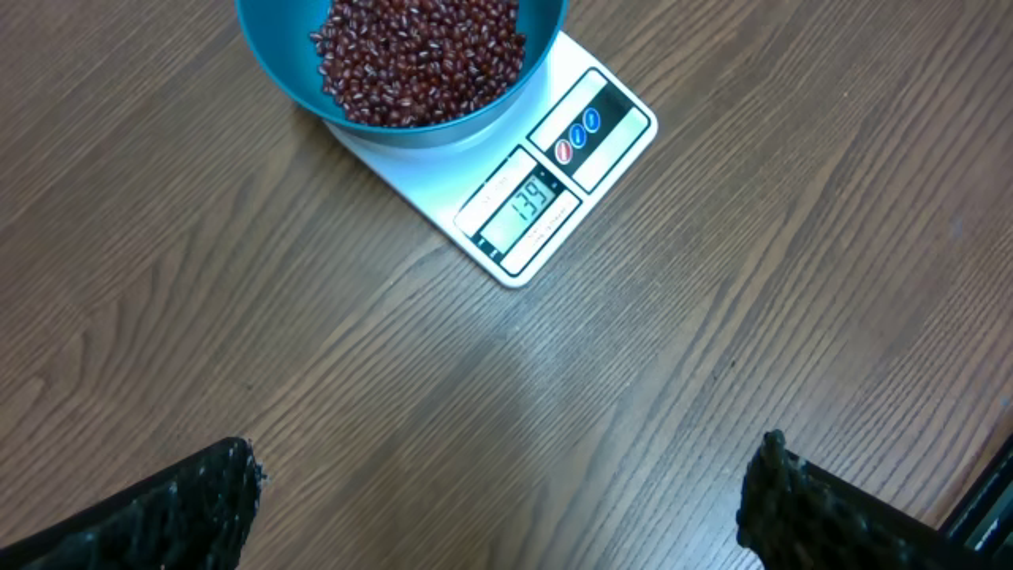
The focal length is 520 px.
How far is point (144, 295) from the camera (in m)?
0.335
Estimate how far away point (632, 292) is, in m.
0.342
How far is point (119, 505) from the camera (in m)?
0.066
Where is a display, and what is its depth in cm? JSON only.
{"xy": [532, 197], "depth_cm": 32.9}
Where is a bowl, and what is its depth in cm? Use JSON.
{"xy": [269, 38], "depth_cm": 26.6}
